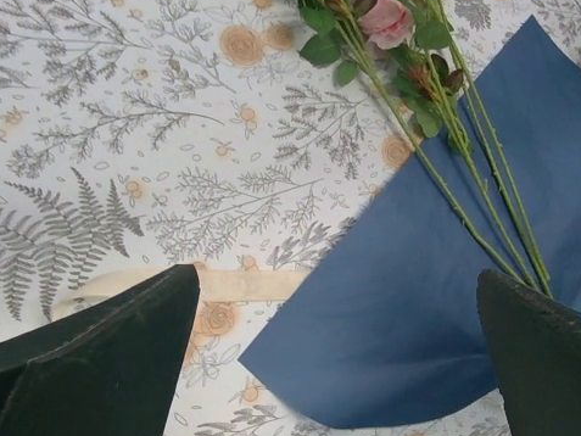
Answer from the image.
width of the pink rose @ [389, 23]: 42 mm
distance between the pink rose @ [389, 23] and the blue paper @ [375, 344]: 302 mm
